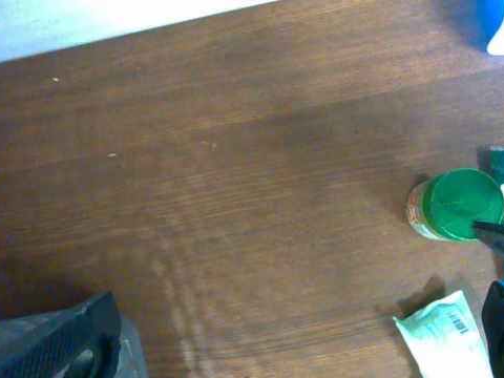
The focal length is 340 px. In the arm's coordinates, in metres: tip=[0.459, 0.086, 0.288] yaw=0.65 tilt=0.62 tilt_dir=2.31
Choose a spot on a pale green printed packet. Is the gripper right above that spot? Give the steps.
Pale green printed packet: at (440, 330)
Where the gripper would land: (307, 260)
Error right in the image ≈ 0.134 m
Error up in the image ≈ -0.065 m
Image right, in the arm's axes = (cos(yaw), sin(yaw)) = (cos(0.65), sin(0.65)) = (0.796, 0.605)
Image up, in the arm's axes = (-sin(yaw), cos(yaw)) = (-0.605, 0.796)
Move = error right × image right + error up × image up = 0.134 × (0.796, 0.605) + (-0.065) × (-0.605, 0.796) = (0.146, 0.029) m
Goal = tip + move = (0.459, 0.086) + (0.146, 0.029) = (0.605, 0.115) m
Length of the move = √(0.146² + 0.029²) = 0.149 m
Lined up (within 0.02 m)? 0.149 ≥ 0.02, so no
